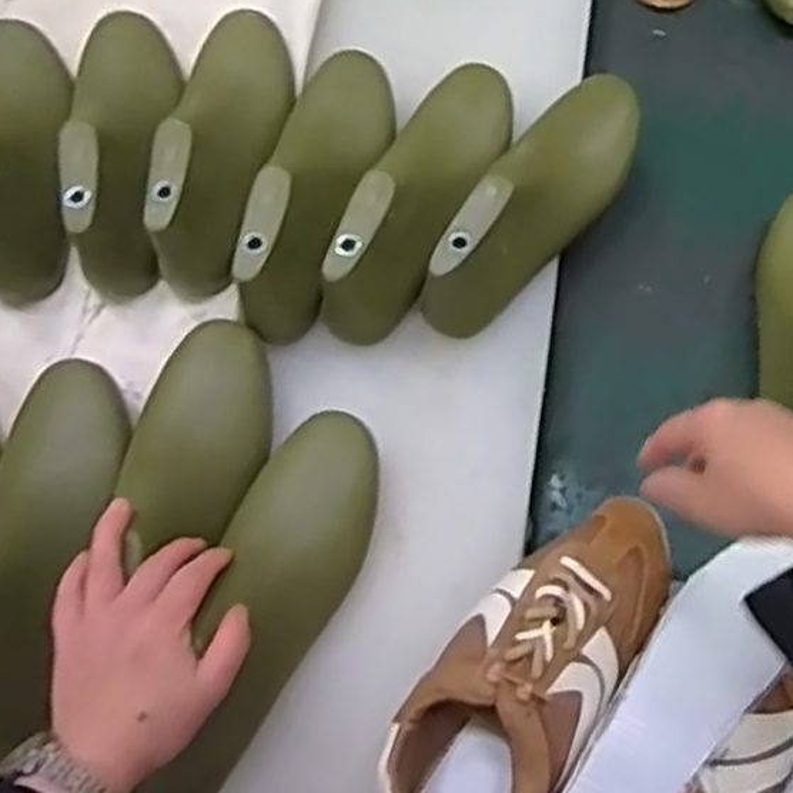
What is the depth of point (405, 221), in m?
0.678
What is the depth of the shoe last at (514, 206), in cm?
72.0
